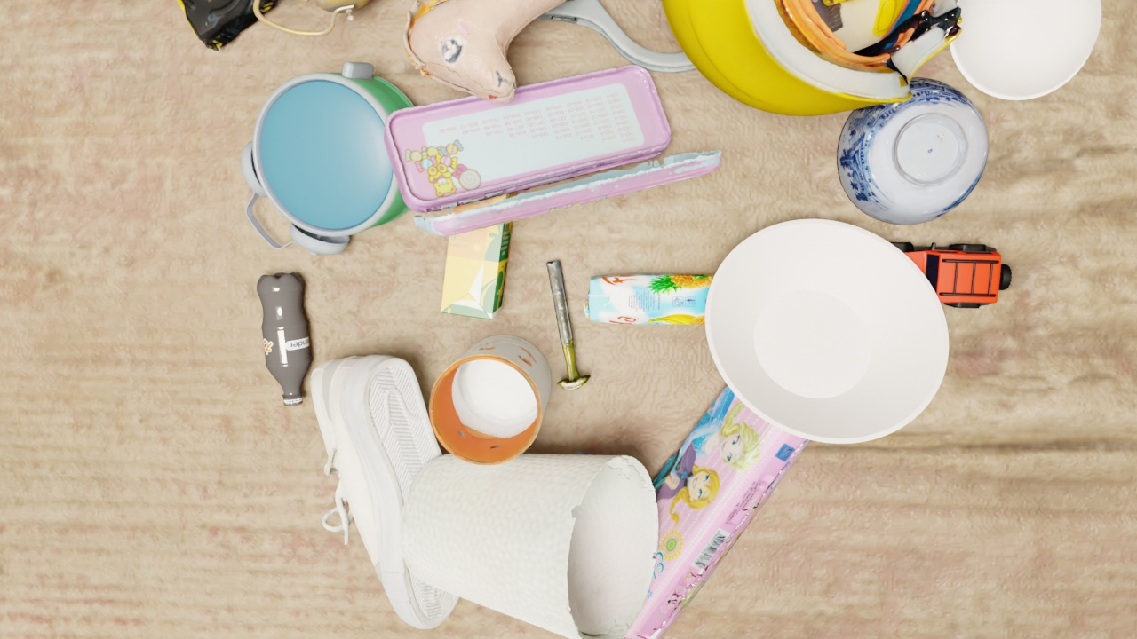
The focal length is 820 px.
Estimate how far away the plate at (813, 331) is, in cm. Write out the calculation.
Edge pixels: (705, 331), (948, 331)
True span parallel to the image plane ≈ 18.0 cm
Span in pixels = 948 - 705 = 243 px
Distance from the camera = focal length × true span / span in pixels = 820 × 18.0 / 243 = 60.7 cm
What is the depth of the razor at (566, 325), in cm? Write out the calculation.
Edge pixels: (558, 259), (570, 390)
True span parallel to the image plane ≈ 10.7 cm
Span in pixels = √((570 - 558)² + (390 - 259)²) = 132 px
Distance from the camera = focal length × true span / span in pixels = 820 × 10.7 / 132 = 66.5 cm
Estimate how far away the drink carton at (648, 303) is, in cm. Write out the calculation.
Edge pixels: (588, 299), (706, 299)
True span parallel to the image plane ≈ 9.4 cm
Span in pixels = 706 - 588 = 118 px
Distance from the camera = focal length × true span / span in pixels = 820 × 9.4 / 118 = 65.3 cm
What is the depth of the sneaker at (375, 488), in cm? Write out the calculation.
Edge pixels: (379, 355), (408, 624)
True span parallel to the image plane ≈ 22.3 cm
Span in pixels = √((408 - 379)² + (624 - 355)²) = 271 px
Distance from the camera = focal length × true span / span in pixels = 820 × 22.3 / 271 = 67.5 cm
